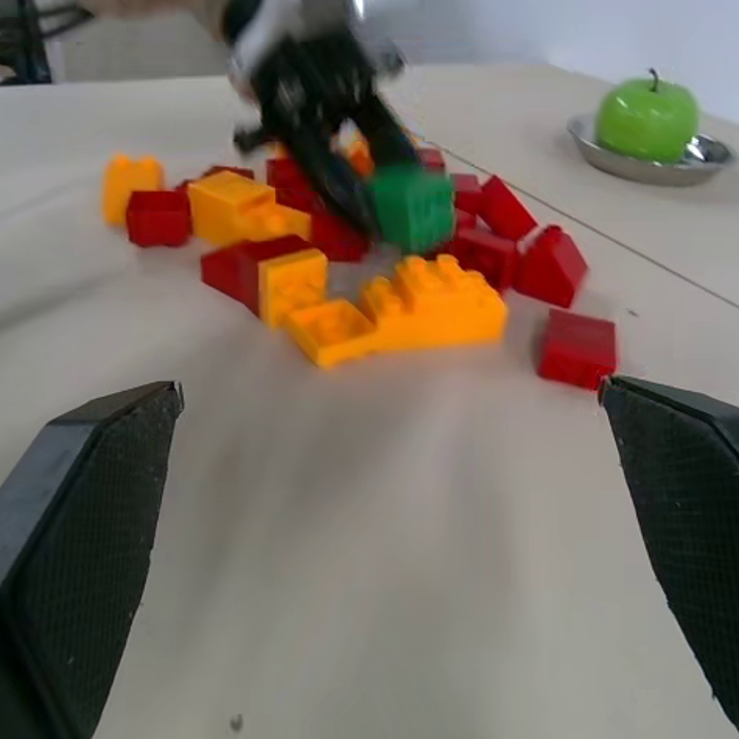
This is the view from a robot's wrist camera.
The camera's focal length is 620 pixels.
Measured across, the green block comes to 1.5 in.
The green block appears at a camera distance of 11.4 in.
